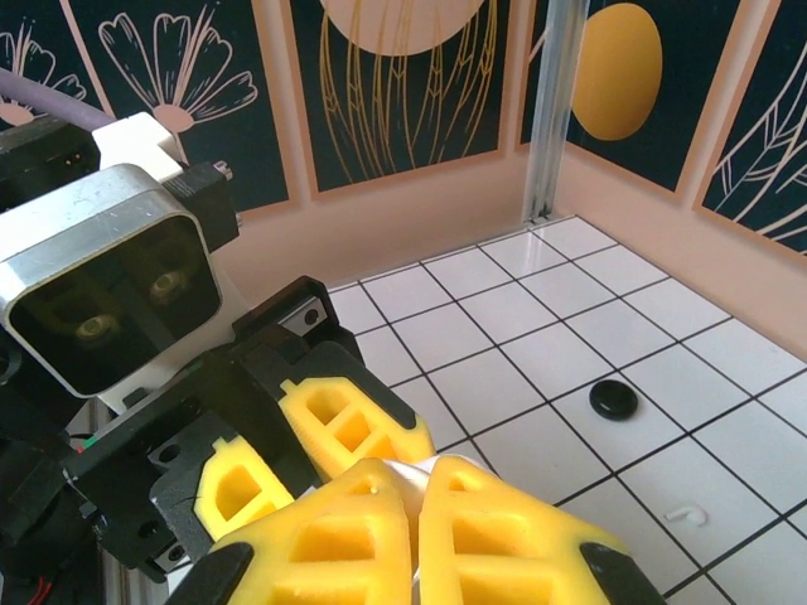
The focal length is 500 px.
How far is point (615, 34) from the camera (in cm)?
67.1
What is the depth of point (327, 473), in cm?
13.2
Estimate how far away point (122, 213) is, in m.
0.102
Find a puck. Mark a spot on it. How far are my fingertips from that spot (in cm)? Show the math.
Where the fingertips would meet: pixel (414, 491), depth ~ 9.3 cm
Puck: pixel (614, 401), depth ~ 52.2 cm
Forward = object depth - fingertip depth = 52.2 - 9.3 = 42.9 cm
Right of the fingertips ~ 22.1 cm
Down from the fingertips ~ 6.4 cm
Straight-line distance = sqrt(forward**2 + right**2 + down**2) = sqrt(42.9**2 + 22.1**2 + 6.4**2) = 48.7 cm
